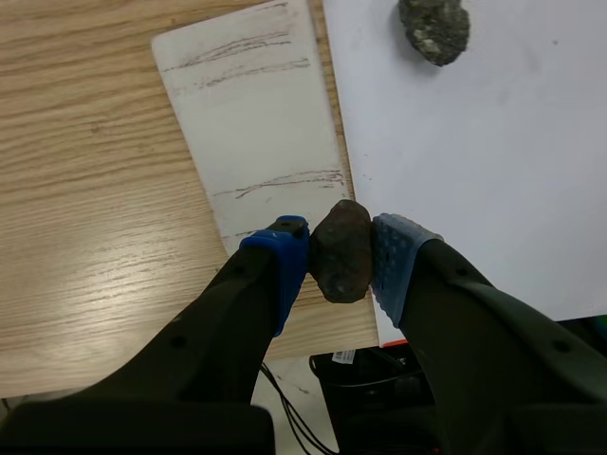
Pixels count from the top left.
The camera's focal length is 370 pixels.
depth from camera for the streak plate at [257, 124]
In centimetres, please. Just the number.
15.4
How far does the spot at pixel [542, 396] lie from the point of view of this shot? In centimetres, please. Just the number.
6.6
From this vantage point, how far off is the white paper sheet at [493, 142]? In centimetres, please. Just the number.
16.7
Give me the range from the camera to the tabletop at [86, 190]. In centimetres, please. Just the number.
18.2
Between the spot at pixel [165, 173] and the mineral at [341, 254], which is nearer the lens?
mineral at [341, 254]
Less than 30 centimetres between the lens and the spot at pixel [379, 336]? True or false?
true
